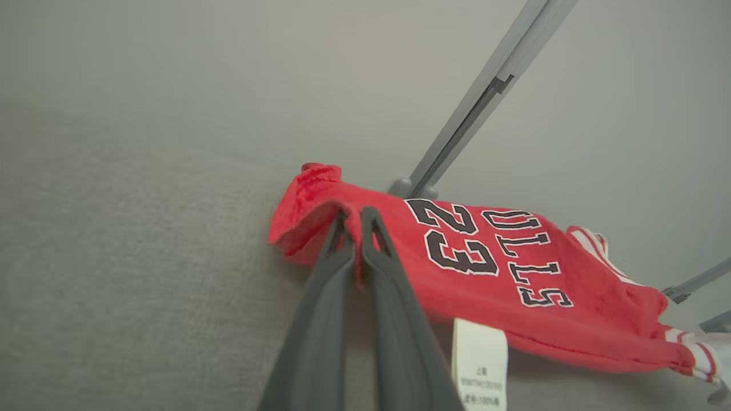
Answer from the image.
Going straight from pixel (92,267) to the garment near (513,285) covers 331 millimetres.
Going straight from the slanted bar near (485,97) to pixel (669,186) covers 534 millimetres.
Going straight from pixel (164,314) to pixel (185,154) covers 164 millimetres.
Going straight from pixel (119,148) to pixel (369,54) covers 349 millimetres.
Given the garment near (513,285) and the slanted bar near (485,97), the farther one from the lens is the slanted bar.
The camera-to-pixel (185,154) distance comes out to 260 millimetres.
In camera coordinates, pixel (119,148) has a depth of 235 millimetres.
